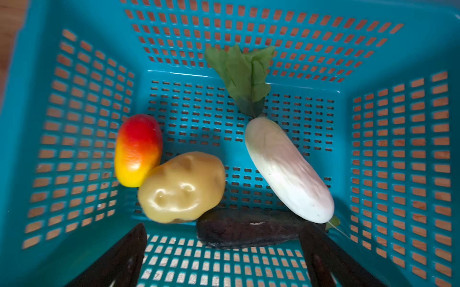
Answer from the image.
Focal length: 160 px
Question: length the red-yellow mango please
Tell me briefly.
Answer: Tip to tip, the red-yellow mango measures about 0.08 m.

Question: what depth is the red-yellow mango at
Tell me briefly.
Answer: The red-yellow mango lies at roughly 0.17 m from the camera.

